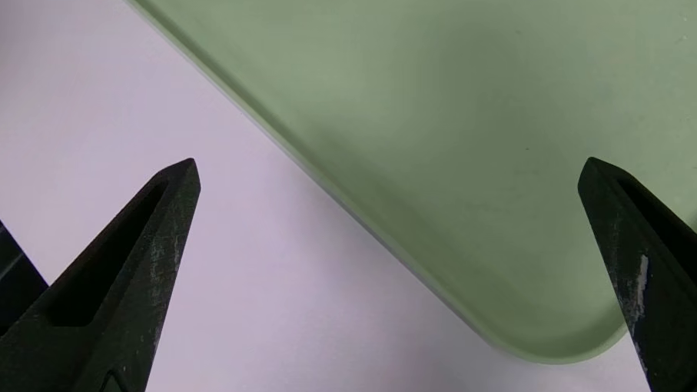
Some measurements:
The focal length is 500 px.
Question: I need to know which is nearer the camera, the tray at pixel (502, 107) or the point at (68, 179).
1: the point at (68, 179)
2: the tray at pixel (502, 107)
Answer: 2

Question: I need to know which is nearer the camera, the point at (119, 74) or the point at (674, 222).
1: the point at (119, 74)
2: the point at (674, 222)
Answer: 2

Question: I need to know which is nearer the camera, the point at (525, 202) or the point at (270, 154).
1: the point at (270, 154)
2: the point at (525, 202)
Answer: 2

Question: How far is the point at (449, 52) from me, looking through this camera?
1: 9.3 in
2: 5.2 in
Answer: 1

Question: What's the camera's distance to the point at (627, 127)?
1: 8.4 in
2: 48.2 in
3: 26.9 in
4: 15.0 in
Answer: 1

